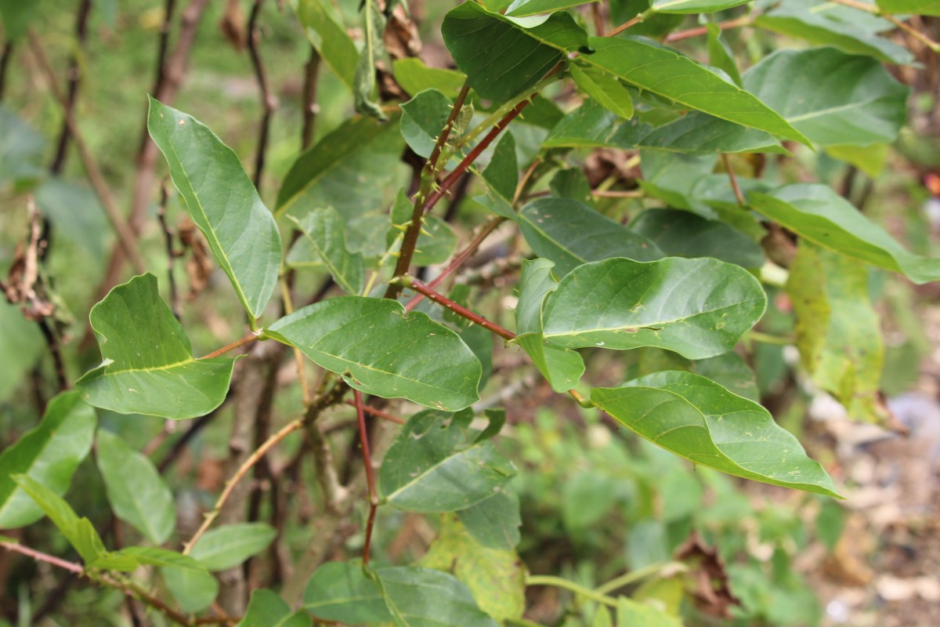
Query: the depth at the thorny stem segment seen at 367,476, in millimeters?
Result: Approx. 451 mm.
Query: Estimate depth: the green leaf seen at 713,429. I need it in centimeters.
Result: Approx. 37.5 cm.
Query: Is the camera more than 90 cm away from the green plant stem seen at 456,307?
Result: No.
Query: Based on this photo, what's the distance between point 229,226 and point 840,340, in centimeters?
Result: Approx. 32.8 cm.
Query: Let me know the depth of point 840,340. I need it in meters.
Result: Approx. 0.585 m.
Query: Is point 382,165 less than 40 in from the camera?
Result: Yes.
